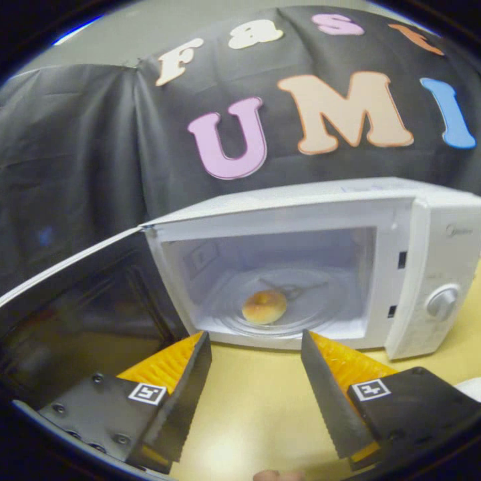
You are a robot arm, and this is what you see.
Question: To drag a cursor across this photo from the food at pixel (264,306) to the small black-and-white square marker at pixel (147,393), which way would you move the mouse, right or left?
Answer: Left.

Question: Suppose the lens faces south horizontally: is the microwave at pixel (321,220) more to the west or east of the image centre?
Answer: West.

Question: If you scanned the image starting at its right edge, which would you reach last, the food at pixel (264,306) or the small black-and-white square marker at pixel (147,393)?
Answer: The small black-and-white square marker.

Question: After the wrist spins the camera 360 degrees about its viewing axis, where does the microwave at pixel (321,220) appear, left or right?
Answer: Right.

